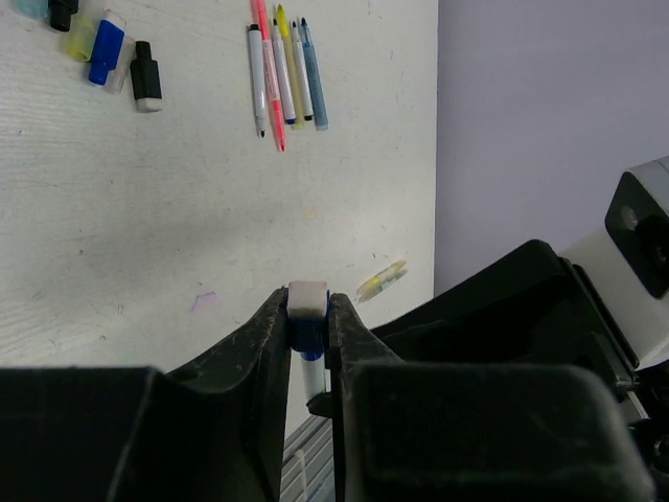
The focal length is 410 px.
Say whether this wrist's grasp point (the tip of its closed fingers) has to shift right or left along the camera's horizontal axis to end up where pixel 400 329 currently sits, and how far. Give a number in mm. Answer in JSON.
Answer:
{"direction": "right", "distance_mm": 40}

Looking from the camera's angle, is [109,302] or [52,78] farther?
[109,302]

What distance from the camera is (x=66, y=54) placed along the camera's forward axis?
0.22 meters

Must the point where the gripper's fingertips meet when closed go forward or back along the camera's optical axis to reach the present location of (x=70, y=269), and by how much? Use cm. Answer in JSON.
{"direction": "forward", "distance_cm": 8.4}

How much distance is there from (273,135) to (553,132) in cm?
56.0

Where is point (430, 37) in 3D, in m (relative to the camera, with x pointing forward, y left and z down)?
(0.692, -0.176, -0.370)

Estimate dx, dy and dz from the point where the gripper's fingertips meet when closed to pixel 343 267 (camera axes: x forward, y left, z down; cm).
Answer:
(35.9, -2.6, -0.2)

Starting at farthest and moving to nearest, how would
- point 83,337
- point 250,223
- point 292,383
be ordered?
point 292,383
point 250,223
point 83,337

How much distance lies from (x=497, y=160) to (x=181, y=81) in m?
0.63

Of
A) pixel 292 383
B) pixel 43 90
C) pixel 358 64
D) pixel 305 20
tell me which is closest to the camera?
pixel 43 90

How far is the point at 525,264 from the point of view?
0.594 feet

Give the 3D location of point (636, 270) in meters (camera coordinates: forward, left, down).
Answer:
(0.167, -0.127, 0.006)

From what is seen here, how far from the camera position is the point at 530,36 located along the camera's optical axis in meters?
0.69

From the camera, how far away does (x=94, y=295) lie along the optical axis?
247 mm

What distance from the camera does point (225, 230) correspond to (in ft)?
1.09

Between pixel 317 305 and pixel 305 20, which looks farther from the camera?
pixel 305 20

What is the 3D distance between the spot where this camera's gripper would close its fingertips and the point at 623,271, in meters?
0.13

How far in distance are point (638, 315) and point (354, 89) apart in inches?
15.91

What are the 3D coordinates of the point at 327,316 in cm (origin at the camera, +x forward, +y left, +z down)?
(12.1, 0.0, 1.8)

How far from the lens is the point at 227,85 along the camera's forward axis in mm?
320

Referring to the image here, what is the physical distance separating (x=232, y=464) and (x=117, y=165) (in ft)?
0.75

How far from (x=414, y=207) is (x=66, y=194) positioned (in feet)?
1.82

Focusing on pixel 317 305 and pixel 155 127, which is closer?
pixel 317 305

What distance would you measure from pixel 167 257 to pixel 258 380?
22.6 cm

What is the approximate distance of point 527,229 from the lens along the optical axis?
76.0 centimetres

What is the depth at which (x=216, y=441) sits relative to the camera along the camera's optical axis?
2.46 inches

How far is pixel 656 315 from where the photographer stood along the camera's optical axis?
159 millimetres
